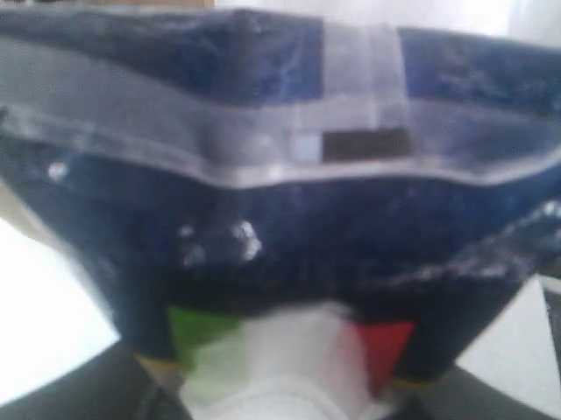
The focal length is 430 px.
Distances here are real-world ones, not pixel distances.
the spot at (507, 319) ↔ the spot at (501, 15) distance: 420 mm
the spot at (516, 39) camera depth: 623 mm
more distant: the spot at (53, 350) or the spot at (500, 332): The spot at (500, 332)
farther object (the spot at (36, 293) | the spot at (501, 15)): The spot at (501, 15)
